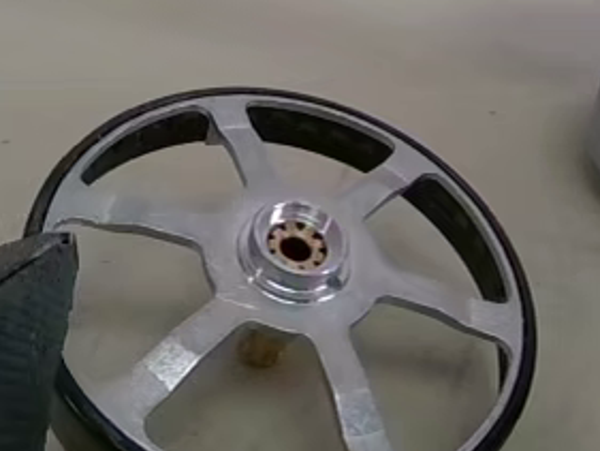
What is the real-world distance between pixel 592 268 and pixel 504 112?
0.069 meters

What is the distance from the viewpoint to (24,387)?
0.085m

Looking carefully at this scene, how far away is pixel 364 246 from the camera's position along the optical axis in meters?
0.143

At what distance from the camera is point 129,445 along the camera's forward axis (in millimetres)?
115

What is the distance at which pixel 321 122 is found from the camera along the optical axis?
167 millimetres

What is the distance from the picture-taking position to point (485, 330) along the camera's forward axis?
14.0 cm

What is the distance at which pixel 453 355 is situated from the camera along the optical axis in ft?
0.520

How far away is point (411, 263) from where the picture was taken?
0.176 m

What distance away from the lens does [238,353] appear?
0.518 ft

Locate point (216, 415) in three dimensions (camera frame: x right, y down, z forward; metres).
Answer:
(-0.014, 0.033, 0.146)

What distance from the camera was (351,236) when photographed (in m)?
0.143

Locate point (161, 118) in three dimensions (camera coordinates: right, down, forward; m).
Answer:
(-0.026, -0.020, 0.155)

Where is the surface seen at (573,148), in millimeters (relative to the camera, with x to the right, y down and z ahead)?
(73, -20, 227)
